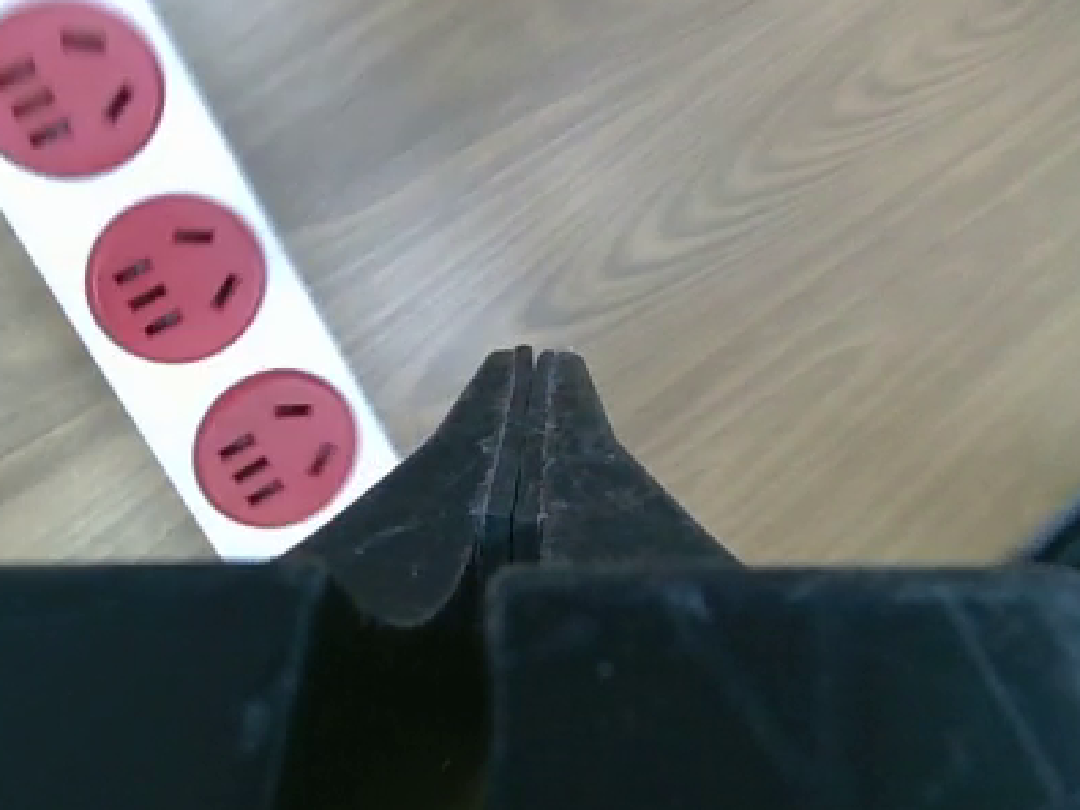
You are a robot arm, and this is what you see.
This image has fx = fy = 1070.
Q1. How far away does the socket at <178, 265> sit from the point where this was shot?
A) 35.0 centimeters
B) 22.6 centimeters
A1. B)

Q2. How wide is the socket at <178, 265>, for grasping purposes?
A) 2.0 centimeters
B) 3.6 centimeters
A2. B)

